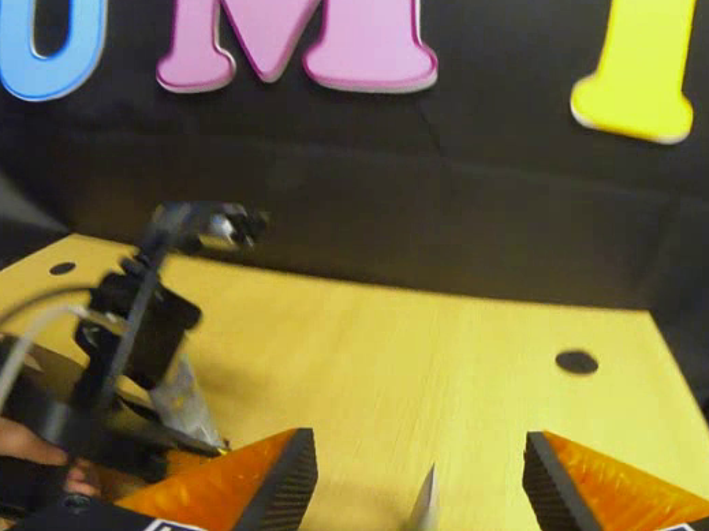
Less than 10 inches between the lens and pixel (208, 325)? No
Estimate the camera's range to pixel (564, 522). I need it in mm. Roughly 85 millimetres.
